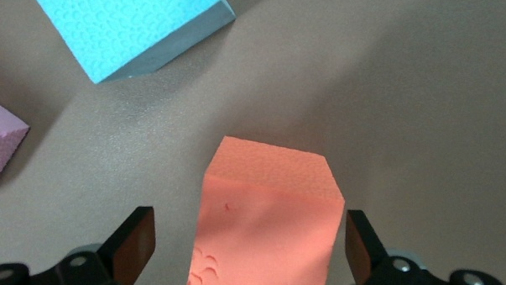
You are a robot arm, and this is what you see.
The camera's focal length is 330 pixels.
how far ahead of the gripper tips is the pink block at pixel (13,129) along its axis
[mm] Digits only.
18
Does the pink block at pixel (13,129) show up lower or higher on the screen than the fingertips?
Higher
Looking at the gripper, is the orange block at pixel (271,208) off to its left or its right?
right
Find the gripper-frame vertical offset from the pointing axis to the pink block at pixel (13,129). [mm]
up: 46
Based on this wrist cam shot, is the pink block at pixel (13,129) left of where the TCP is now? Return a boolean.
True
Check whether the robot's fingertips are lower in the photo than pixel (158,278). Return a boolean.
False
